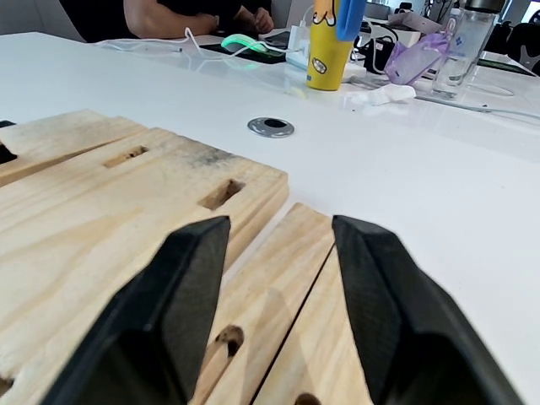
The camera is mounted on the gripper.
1. Estimate, in the real 3D scene, the distance from the spot at pixel column 378, row 42 to the spot at pixel column 446, row 57.
22.1 cm
2. Estimate, in the real 3D scene, the distance from the spot at pixel column 121, row 188 to the spot at pixel column 312, row 251.
12.4 cm
3. Estimate, in the real 3D scene, the distance from the spot at pixel column 511, row 97 to the spot at pixel column 145, row 247.
88.8 cm
4. Please report the distance between the lens and the spot at pixel column 312, row 251.
14.7 cm
5. Report the depth value at the spot at pixel column 446, row 57.
50.4 cm
